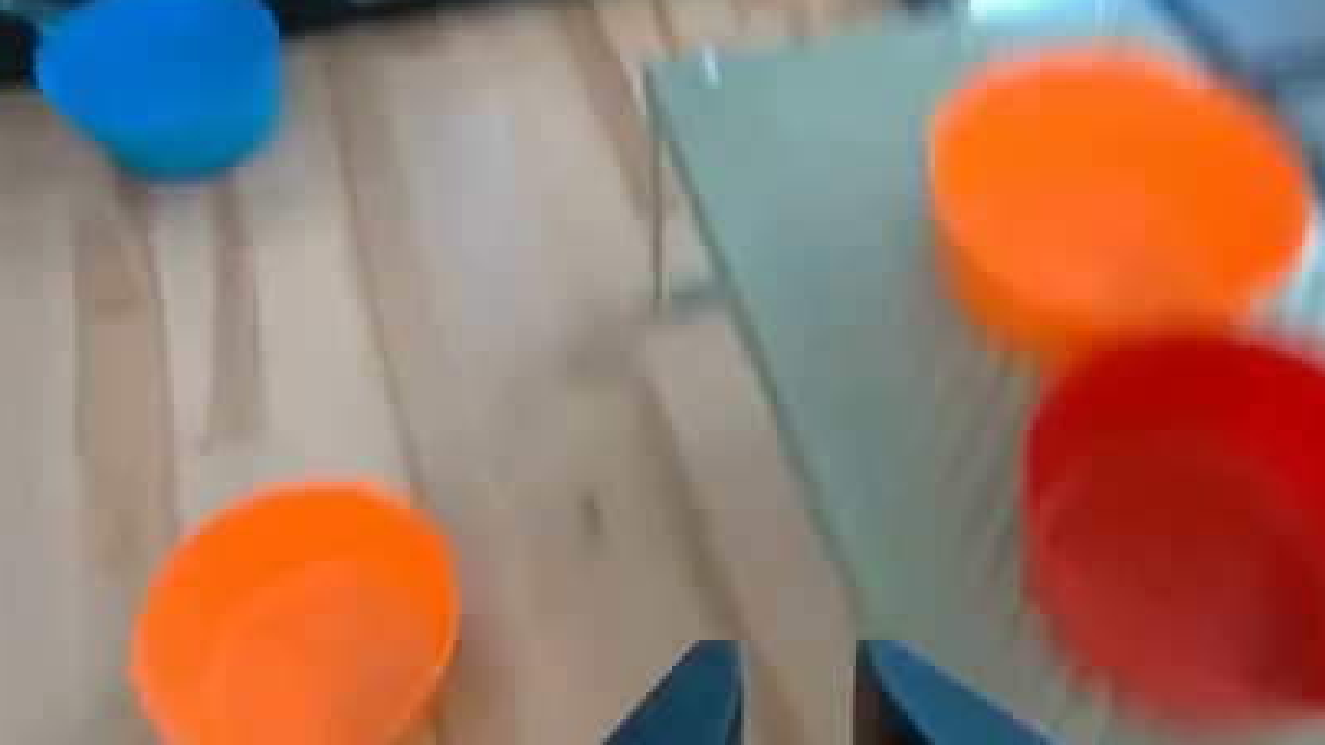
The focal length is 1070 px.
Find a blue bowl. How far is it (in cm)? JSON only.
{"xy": [159, 57], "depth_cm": 59.6}
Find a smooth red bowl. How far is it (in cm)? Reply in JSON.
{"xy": [1254, 526], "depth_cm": 31.6}
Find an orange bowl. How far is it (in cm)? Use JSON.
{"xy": [300, 608], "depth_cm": 44.2}
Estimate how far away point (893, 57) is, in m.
0.431
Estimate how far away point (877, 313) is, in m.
0.361
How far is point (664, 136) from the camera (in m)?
0.413
